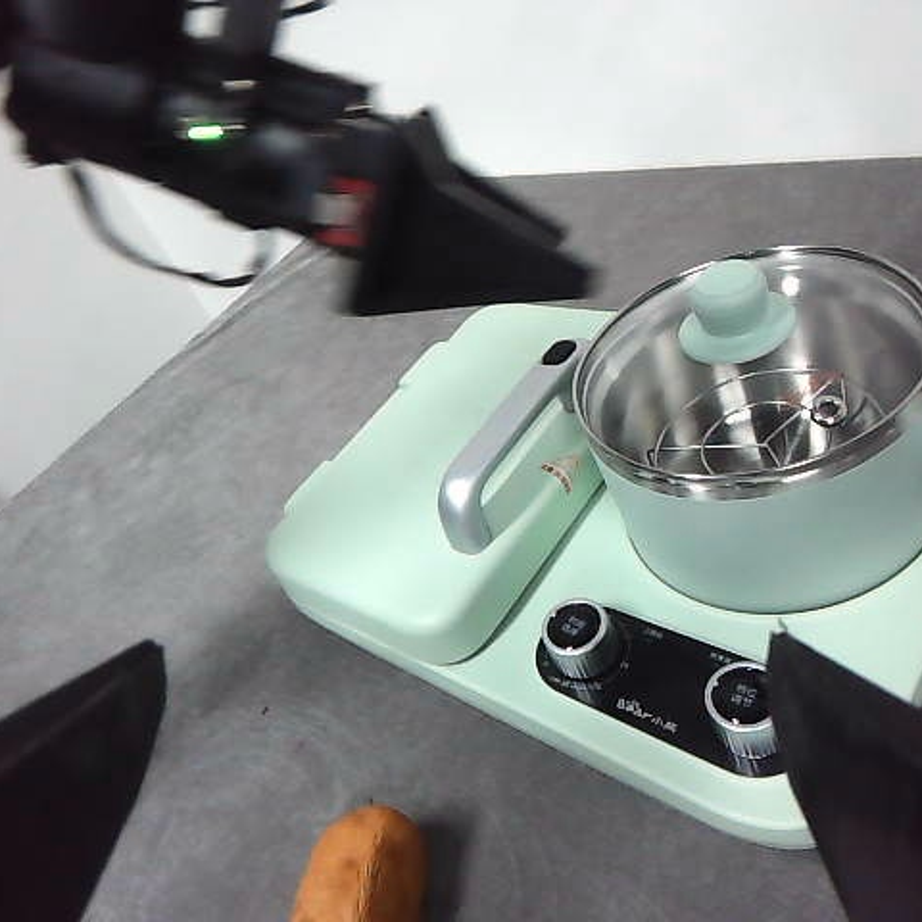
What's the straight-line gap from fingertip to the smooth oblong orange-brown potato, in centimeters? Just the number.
31.0
